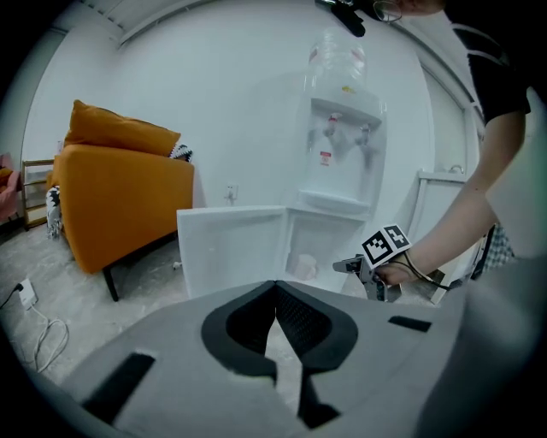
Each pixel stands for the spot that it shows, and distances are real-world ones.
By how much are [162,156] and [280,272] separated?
0.770 meters

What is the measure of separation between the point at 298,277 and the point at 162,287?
0.594m

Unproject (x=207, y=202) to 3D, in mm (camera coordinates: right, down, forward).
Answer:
(-423, -99, 757)

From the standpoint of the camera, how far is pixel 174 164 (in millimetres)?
547

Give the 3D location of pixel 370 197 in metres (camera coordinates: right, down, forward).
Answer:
(0.311, -0.067, 0.359)

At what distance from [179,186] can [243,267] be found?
607mm

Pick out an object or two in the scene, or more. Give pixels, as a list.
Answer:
- upholstered sofa (120,184)

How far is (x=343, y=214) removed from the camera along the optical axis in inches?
14.19

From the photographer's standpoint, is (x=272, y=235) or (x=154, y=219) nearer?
(x=272, y=235)

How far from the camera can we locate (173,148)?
0.555m

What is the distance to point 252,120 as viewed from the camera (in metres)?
0.628

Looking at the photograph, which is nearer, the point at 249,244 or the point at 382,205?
the point at 249,244

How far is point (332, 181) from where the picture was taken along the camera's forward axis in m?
0.373

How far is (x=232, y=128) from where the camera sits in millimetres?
644

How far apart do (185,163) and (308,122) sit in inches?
27.17

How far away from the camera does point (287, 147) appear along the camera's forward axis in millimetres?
658

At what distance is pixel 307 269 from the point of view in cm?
50.1

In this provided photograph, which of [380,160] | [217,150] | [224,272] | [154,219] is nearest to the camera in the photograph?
[224,272]
